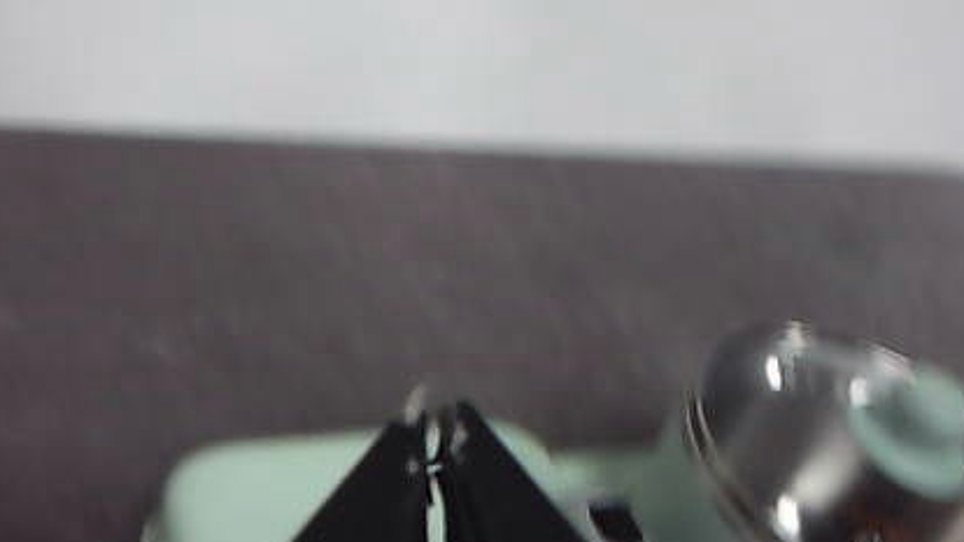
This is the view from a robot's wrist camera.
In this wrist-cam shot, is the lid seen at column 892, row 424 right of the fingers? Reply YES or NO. YES
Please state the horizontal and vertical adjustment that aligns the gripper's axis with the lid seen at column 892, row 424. 6.7in to the right and 6.0in down
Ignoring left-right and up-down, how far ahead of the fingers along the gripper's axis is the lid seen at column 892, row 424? approx. 9.3in
